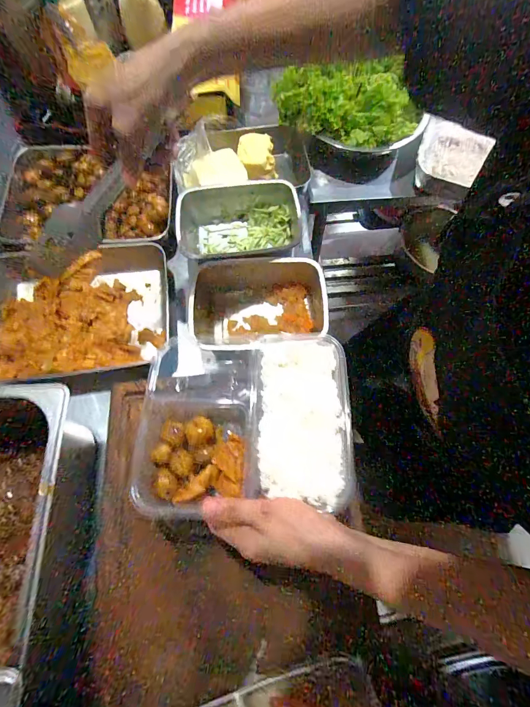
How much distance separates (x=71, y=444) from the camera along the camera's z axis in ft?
1.586

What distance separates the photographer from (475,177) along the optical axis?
589 millimetres

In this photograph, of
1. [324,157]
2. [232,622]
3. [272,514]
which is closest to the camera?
[272,514]

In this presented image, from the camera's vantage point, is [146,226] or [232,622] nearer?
[232,622]

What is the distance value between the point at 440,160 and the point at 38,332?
72.4cm

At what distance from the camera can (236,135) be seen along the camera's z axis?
59.9cm

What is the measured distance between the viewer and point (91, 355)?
20.18 inches

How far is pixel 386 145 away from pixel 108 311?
0.538 m

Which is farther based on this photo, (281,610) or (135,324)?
(135,324)

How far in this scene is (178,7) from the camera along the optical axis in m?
0.764

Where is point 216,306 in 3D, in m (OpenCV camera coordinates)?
(-0.072, -0.078, 0.543)

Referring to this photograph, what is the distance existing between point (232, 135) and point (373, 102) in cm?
25.2

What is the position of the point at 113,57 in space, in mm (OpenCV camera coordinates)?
(-262, -521, 580)

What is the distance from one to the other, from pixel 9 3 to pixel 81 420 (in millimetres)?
618

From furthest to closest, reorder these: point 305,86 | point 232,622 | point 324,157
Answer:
point 324,157 → point 305,86 → point 232,622

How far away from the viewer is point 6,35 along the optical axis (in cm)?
51.4

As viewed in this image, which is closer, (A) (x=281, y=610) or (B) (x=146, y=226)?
(A) (x=281, y=610)

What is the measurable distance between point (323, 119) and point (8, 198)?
531 millimetres

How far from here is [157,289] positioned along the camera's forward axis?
0.569 meters

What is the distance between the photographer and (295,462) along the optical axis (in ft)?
1.158

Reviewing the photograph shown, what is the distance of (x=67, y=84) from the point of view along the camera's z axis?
0.584 meters

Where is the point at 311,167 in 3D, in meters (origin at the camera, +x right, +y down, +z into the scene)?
(0.090, -0.351, 0.609)

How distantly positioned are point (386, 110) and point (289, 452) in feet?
1.884
